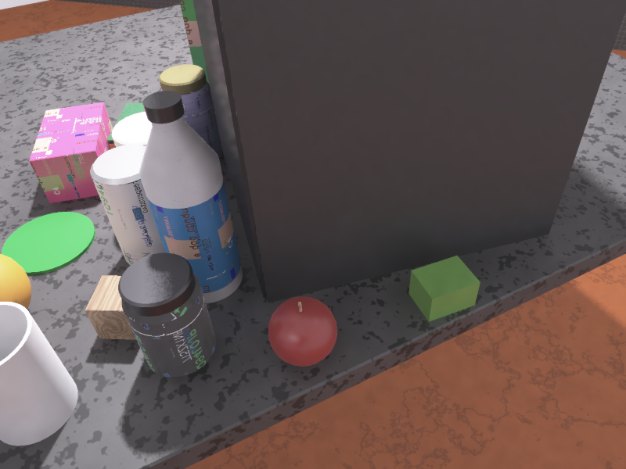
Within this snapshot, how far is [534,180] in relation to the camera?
0.52 meters

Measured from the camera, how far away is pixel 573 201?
61.8 cm

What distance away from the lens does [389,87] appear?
403mm

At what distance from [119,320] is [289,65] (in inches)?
11.00

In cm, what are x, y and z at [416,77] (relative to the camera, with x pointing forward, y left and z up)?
(40.4, -8.0, 12.1)

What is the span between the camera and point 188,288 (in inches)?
16.39

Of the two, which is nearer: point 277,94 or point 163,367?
point 277,94

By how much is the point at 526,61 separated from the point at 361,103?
0.14 metres

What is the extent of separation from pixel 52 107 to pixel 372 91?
0.66 meters

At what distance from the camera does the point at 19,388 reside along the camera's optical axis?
389mm

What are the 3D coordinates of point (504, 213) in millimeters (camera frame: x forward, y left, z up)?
(536, -195, 21)

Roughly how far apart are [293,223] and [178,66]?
12.46 inches

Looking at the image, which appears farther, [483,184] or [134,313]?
[483,184]

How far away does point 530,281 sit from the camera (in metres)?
0.53

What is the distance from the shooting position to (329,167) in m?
0.44

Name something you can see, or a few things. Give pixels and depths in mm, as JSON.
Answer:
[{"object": "bottle", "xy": [189, 197], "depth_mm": 441}, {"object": "jar", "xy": [167, 313], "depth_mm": 413}, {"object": "block", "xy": [443, 288], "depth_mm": 486}, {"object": "box", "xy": [70, 150], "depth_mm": 634}]

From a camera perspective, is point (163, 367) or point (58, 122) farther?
point (58, 122)

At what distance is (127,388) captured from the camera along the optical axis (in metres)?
0.46
